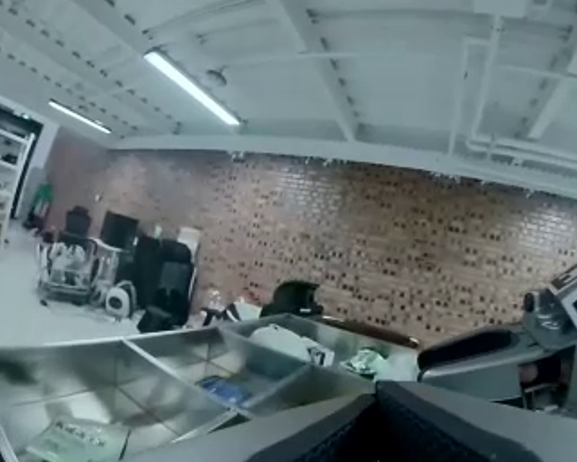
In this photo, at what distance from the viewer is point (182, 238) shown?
3.39 metres

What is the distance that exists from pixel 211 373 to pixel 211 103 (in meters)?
2.47

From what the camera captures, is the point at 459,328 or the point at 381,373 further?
the point at 459,328

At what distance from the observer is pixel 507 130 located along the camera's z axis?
1.87 metres

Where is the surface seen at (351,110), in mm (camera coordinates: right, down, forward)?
(586, -1223, 2563)

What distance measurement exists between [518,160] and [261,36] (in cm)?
256.5

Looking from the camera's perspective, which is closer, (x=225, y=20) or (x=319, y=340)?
(x=319, y=340)

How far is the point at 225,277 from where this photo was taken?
10.330 ft

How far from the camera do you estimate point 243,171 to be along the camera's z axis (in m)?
3.35

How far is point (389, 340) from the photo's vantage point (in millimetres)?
854

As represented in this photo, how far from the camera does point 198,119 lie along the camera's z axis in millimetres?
3939

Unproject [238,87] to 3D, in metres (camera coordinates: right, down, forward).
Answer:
(-0.594, -1.544, 2.845)

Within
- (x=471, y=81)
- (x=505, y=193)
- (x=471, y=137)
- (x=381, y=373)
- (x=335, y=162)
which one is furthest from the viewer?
(x=335, y=162)

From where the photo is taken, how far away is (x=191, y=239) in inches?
133.65

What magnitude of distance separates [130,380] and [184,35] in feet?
9.11

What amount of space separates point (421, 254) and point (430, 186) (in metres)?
0.68

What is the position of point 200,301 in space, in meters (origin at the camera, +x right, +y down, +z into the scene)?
(-1.069, 0.820, 3.247)

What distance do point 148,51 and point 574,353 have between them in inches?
104.23

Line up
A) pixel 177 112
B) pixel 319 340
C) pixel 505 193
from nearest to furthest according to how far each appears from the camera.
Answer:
1. pixel 319 340
2. pixel 505 193
3. pixel 177 112

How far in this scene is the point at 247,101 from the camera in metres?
3.10

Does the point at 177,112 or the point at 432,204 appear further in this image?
the point at 177,112

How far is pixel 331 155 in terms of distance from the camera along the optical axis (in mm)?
2818

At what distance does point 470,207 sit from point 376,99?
4.441 feet
